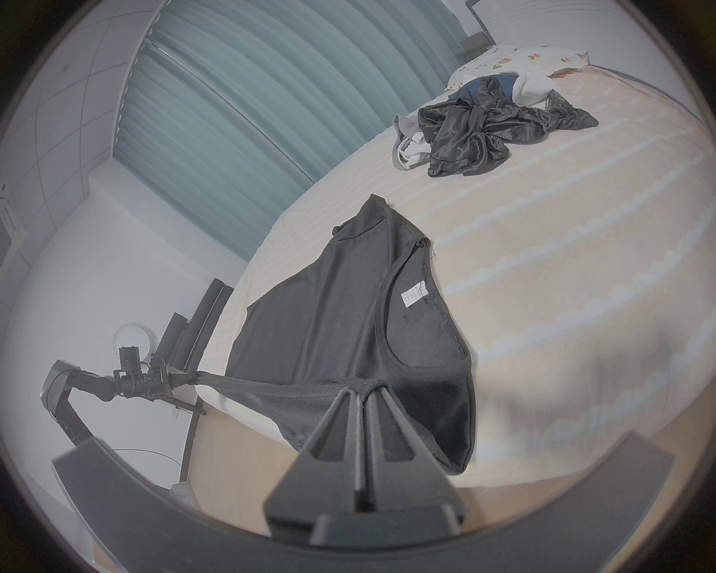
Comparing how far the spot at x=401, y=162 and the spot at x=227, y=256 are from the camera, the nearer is the spot at x=401, y=162.
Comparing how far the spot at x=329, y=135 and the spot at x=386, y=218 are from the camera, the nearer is the spot at x=386, y=218.
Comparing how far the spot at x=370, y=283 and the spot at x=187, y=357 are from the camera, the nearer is the spot at x=370, y=283.
